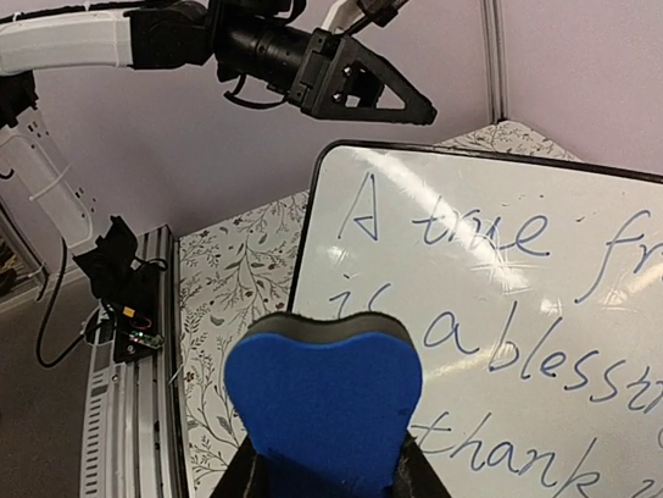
Is it the spot at column 9, row 92 or the spot at column 622, row 335 that's closer to the camera?
The spot at column 622, row 335 is the nearer one.
Is it the spot at column 573, row 274 or the spot at column 329, row 95 that's closer to the camera?
The spot at column 573, row 274 is the nearer one.
Checking: how far is the spot at column 201, row 252 from my camera right now (millimetres)?
It's roughly 671 mm from the lens.
Where along the depth axis is the spot at column 213, row 249, counting from the camera (millimetres)?
Depth: 669 mm.
How much distance separates the camera from the spot at column 172, row 161 (millimetres)?
Around 675 mm.
Taking depth into account, what's the distance between the spot at column 622, row 335 and the spot at column 329, row 95 (millimetres)?
Straight line: 259 mm.
